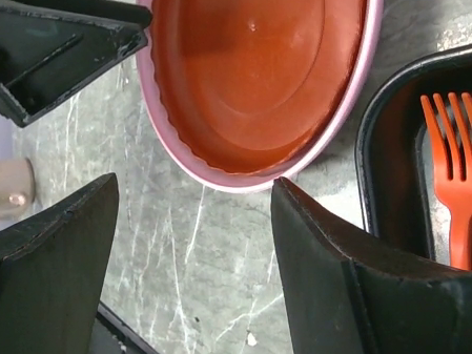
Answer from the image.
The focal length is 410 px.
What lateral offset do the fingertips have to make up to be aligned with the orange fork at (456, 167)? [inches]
4.0 inches to the right
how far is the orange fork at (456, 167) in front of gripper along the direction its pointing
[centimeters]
1.1 centimeters
